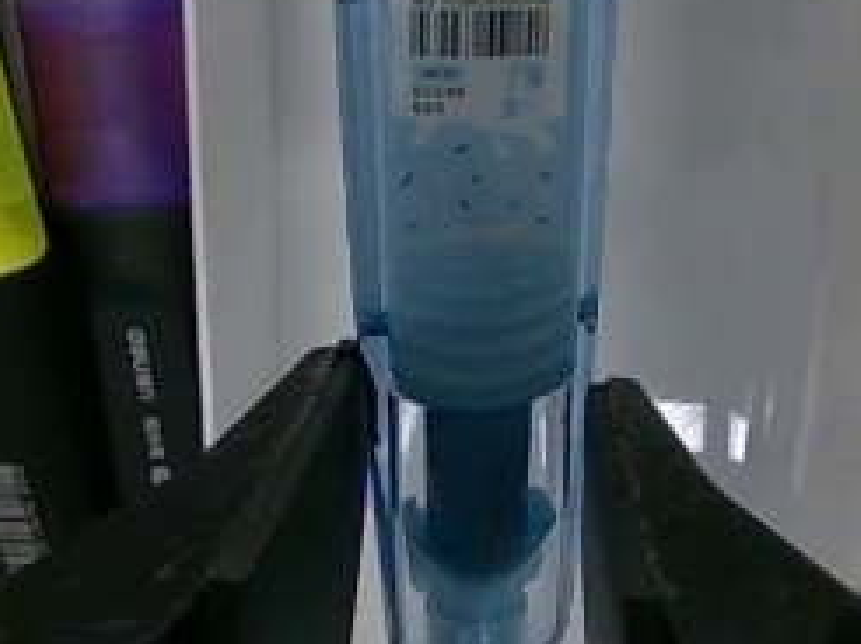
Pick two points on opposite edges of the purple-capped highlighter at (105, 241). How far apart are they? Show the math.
True size ≈ 2.0 cm
Endpoints: (57, 244), (189, 238)
Apparent size = √((189 − 57)² + (244 − 238)²) = 132 px
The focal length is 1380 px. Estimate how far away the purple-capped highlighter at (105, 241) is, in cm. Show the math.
Distance from the camera = focal length × true size / apparent size = 1380 × 2.0 / 132 = 20.9 cm
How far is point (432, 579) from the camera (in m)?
0.150
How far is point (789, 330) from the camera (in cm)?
22.4
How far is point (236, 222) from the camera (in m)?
0.213
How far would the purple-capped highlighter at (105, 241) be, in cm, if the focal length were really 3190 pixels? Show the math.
Distance from the camera = focal length × true size / apparent size = 3190 × 2.0 / 132 = 48.3 cm
